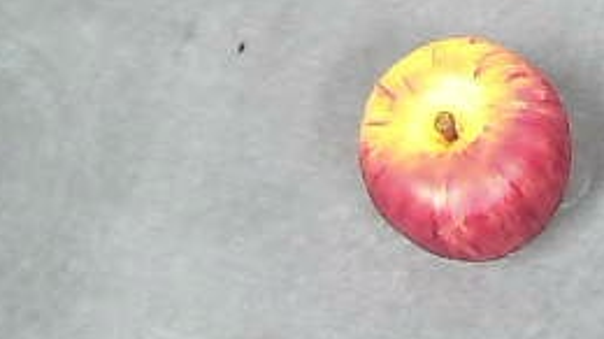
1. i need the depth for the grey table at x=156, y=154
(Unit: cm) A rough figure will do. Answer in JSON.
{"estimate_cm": 42}
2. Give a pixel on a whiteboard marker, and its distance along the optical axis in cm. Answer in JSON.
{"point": null, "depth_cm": null}
